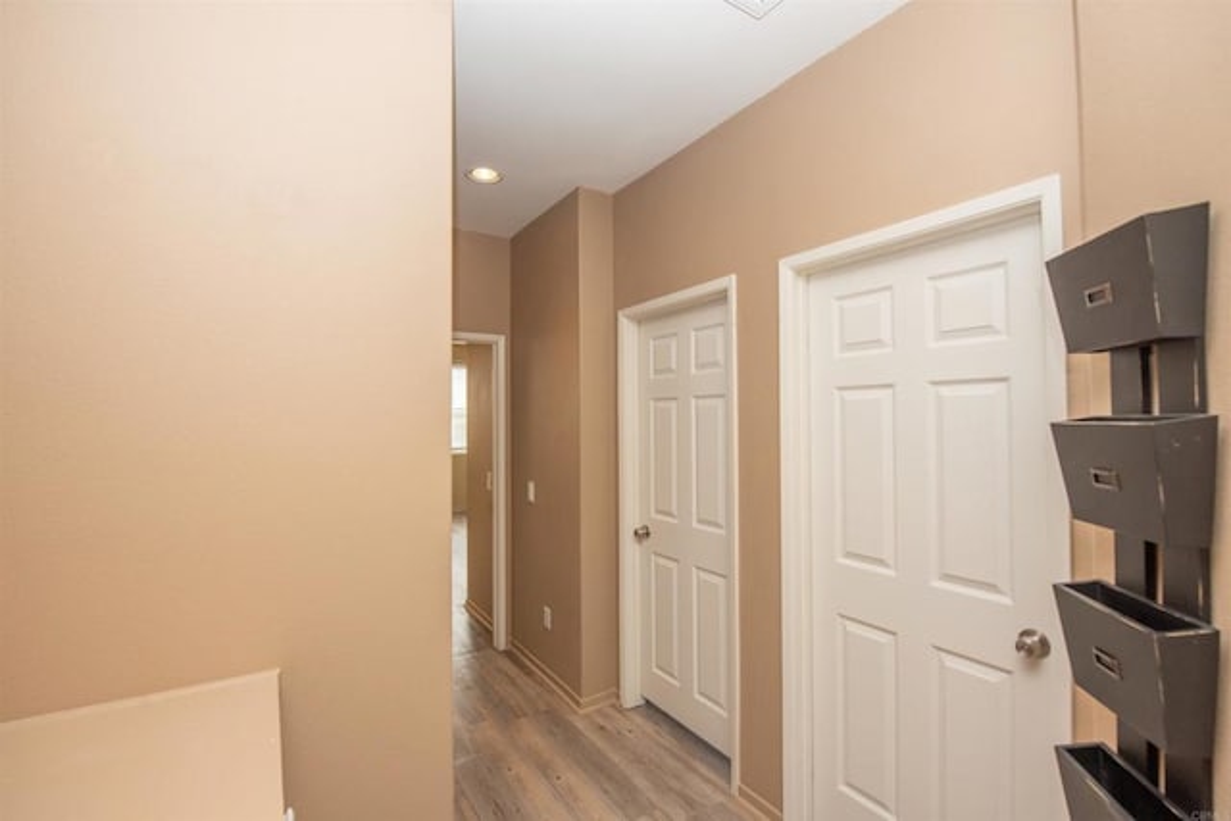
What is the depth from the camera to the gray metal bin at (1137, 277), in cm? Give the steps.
Edge pixels: (1046, 270), (1208, 270)
Physical size across the line of sight ≈ 27.6 cm
Size in pixels = 1208 − 1046 = 162 px
Focal length ≈ 540 px
Depth = focal length × physical size ÷ size in pixels = 540 × 27.6 ÷ 162 = 92.0 cm
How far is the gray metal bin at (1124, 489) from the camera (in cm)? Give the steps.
Edge pixels: (1055, 451), (1218, 451)
Physical size across the line of sight ≈ 26.9 cm
Size in pixels = 1218 − 1055 = 163 px
Depth = focal length × physical size ÷ size in pixels = 540 × 26.9 ÷ 163 = 89.1 cm
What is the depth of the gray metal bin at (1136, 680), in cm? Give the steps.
Edge pixels: (1054, 585), (1210, 757)
Physical size across the line of sight ≈ 38.2 cm
Size in pixels = √((1210 − 1054)² + (757 − 585)²) = 232 px
Depth = focal length × physical size ÷ size in pixels = 540 × 38.2 ÷ 232 = 88.9 cm
